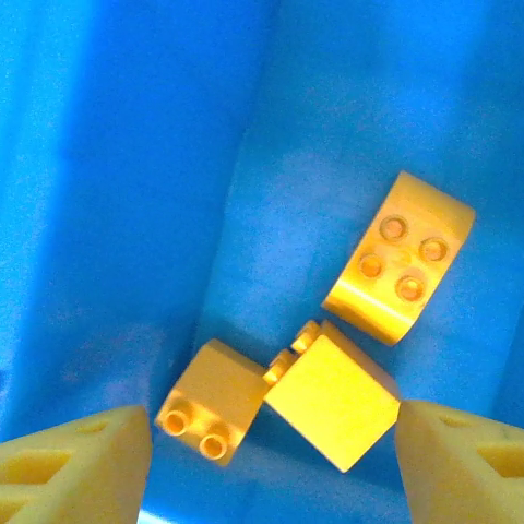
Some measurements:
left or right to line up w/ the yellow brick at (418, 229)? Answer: Right
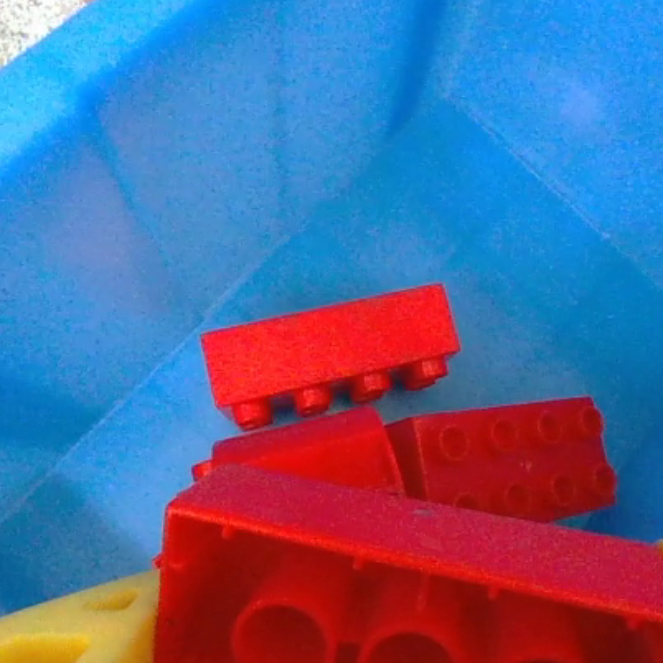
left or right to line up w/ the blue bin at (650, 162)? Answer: Right
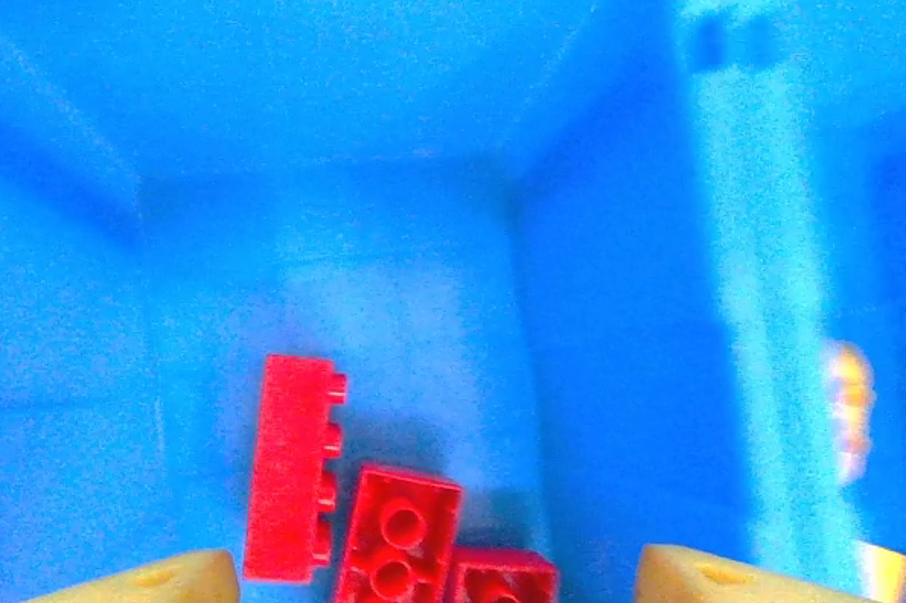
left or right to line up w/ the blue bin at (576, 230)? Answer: Right
